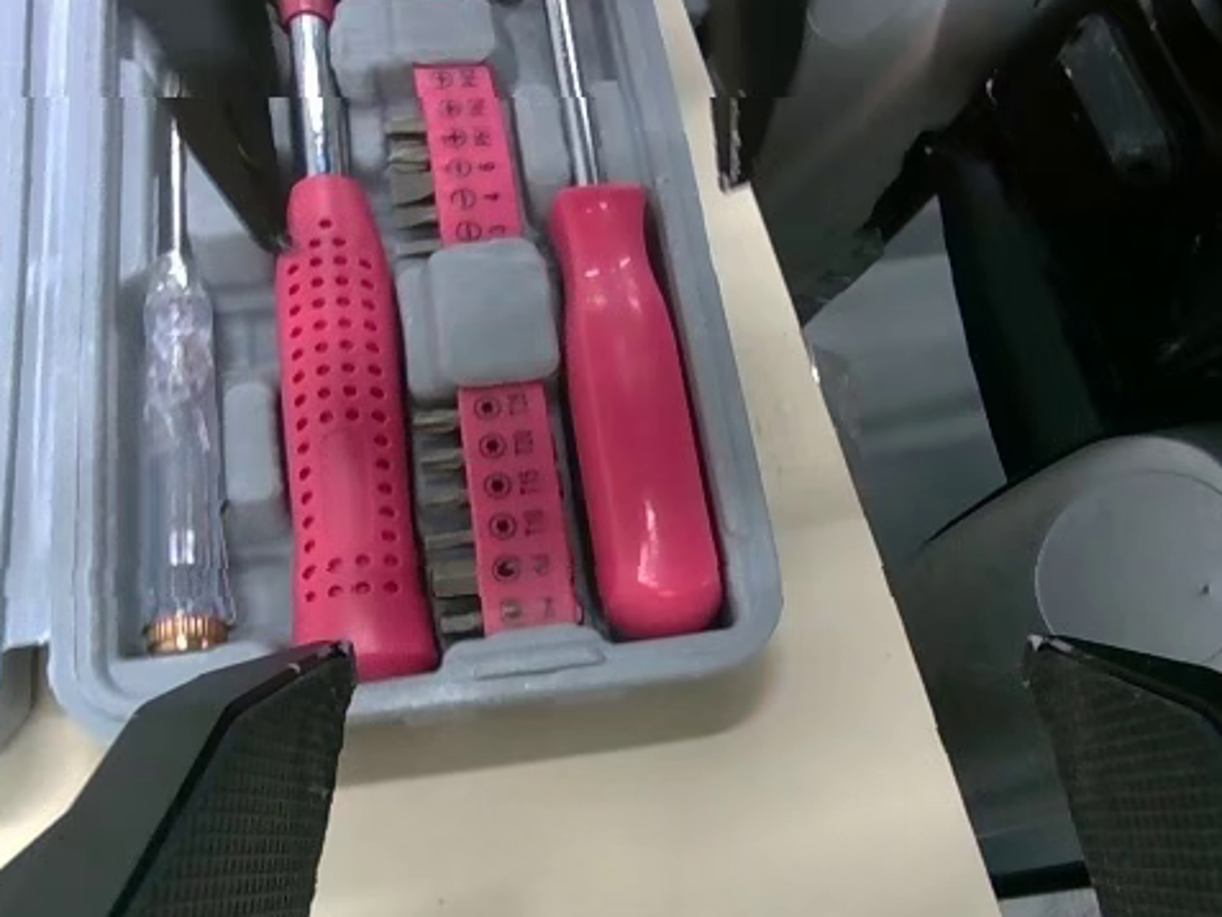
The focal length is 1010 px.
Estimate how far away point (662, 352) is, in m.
0.18
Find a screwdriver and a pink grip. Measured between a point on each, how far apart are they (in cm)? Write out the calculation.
Screwdriver: at (183, 480), depth ≈ 17.0 cm
Pink grip: at (357, 587), depth ≈ 16.3 cm
Offset across the image ≈ 3.6 cm
Depth offset = 17.0 − 16.3 = 0.7 cm
Straight-line distance = √(offset across the image² + depth offset²) = √(3.6² + 0.7²) = 3.7 cm
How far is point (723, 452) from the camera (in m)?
0.18
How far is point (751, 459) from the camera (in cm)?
17.9
